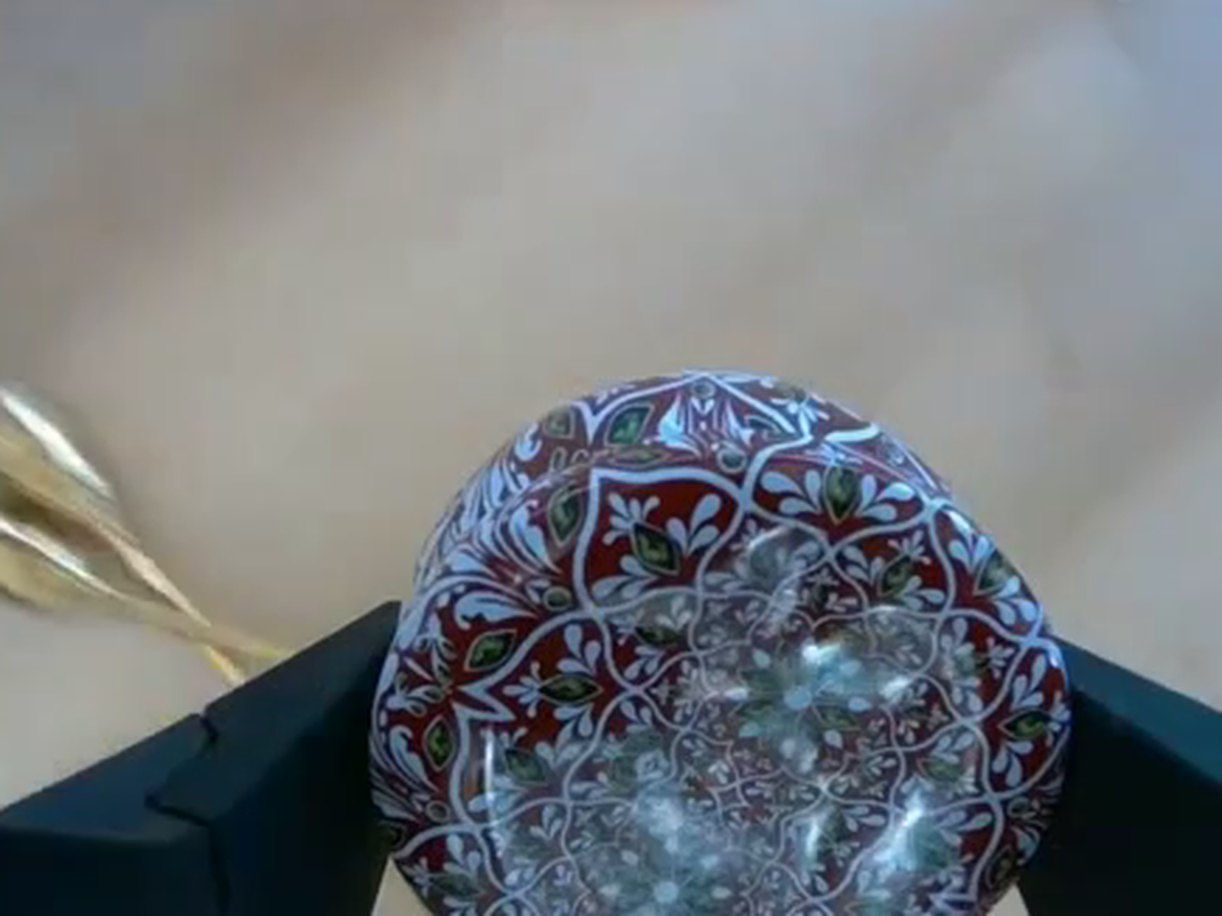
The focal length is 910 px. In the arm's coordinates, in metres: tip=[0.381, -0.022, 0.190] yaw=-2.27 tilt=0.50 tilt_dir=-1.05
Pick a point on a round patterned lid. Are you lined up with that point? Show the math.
Round patterned lid: pixel (720, 661)
Going straight down, the gripper lands at: (685, 645)
Error right in the image ~ -0.006 m (as if seen from straight overhead; perspective puts the point's pixel right of the landing spot)
Error up in the image ~ 0.000 m
Image right, in the arm's axes = (cos(yaw), sin(yaw)) = (cos(-2.27), sin(-2.27)) = (-0.644, -0.765)
Image up, in the arm's axes = (-sin(yaw), cos(yaw)) = (0.765, -0.644)
Move = error right * image right + error up * image up = -0.006 * (-0.644, -0.765) + 0.000 * (0.765, -0.644) = (0.004, 0.005) m
New position = tip + move = (0.381, -0.022) + (0.004, 0.005) = (0.385, -0.017) m
Distance to move = sqrt(0.004**2 + 0.005**2) = 0.006 m
Lined up (within 0.02 m)? 0.006 < 0.02, so yes
